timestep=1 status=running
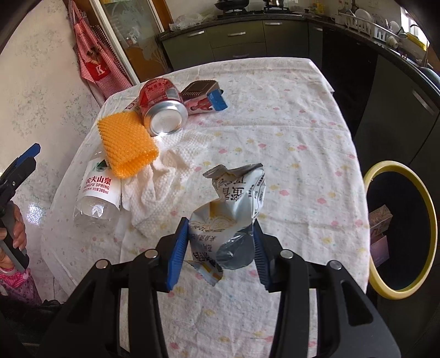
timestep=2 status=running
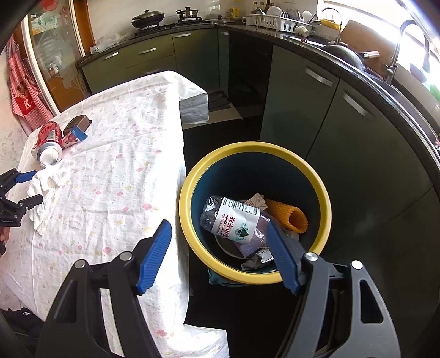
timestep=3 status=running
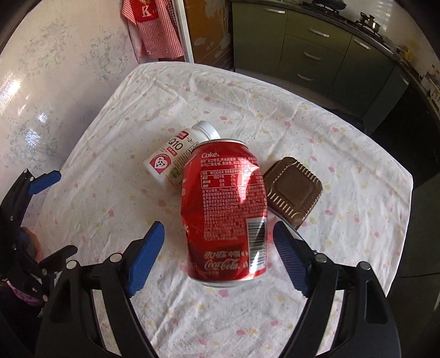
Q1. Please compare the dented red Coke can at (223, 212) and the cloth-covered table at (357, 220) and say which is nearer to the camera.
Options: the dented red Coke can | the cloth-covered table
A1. the dented red Coke can

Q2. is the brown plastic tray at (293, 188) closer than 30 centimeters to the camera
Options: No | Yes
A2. Yes

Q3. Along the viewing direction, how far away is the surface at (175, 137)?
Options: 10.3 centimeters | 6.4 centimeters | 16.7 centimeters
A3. 16.7 centimeters

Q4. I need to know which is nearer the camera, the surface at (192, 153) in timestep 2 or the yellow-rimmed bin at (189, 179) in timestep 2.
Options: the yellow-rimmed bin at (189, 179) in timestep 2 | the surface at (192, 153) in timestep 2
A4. the yellow-rimmed bin at (189, 179) in timestep 2

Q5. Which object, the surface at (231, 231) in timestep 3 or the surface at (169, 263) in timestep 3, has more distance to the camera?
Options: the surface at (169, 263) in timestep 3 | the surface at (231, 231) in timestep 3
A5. the surface at (169, 263) in timestep 3

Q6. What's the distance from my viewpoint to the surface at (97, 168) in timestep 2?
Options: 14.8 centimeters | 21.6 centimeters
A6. 21.6 centimeters

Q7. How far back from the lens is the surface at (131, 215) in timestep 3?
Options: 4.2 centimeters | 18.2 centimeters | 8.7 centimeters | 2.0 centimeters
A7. 18.2 centimeters

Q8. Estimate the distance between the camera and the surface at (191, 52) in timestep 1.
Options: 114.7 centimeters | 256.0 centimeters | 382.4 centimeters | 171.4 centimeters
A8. 114.7 centimeters

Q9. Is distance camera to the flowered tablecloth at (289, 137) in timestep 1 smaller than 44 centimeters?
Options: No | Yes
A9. Yes

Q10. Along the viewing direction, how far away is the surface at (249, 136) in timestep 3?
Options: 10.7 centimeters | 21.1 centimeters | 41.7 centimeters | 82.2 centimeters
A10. 21.1 centimeters

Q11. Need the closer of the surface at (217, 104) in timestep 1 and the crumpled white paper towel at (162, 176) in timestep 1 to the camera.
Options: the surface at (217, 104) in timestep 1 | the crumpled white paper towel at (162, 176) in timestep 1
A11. the crumpled white paper towel at (162, 176) in timestep 1

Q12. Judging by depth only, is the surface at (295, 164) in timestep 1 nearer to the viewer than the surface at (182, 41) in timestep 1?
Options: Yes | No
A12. Yes

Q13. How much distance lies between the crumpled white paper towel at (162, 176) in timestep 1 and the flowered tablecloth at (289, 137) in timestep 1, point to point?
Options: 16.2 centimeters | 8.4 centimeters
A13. 16.2 centimeters

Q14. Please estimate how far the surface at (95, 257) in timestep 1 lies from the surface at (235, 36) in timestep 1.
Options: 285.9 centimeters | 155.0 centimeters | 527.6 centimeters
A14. 155.0 centimeters

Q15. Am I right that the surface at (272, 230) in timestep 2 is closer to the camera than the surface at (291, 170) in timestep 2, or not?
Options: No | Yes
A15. Yes

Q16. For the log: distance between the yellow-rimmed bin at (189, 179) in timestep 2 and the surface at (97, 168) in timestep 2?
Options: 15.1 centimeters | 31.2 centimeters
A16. 15.1 centimeters

